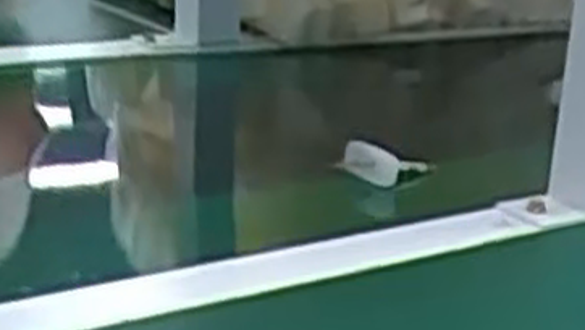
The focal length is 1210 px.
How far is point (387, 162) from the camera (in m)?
0.73
